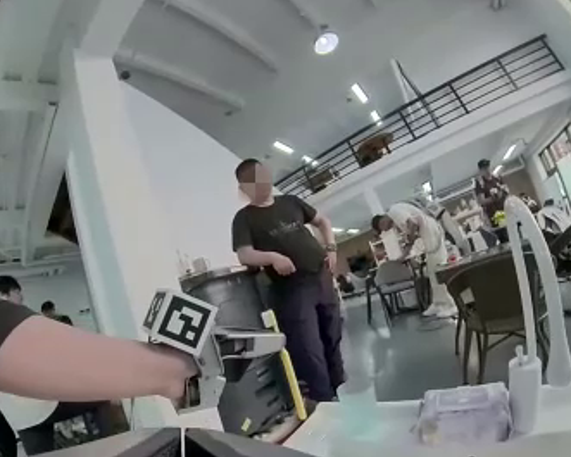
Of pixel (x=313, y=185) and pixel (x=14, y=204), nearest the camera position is pixel (x=14, y=204).
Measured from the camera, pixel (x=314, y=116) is 8.13 metres away.
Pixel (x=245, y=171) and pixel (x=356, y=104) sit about 7.77 metres from each other.
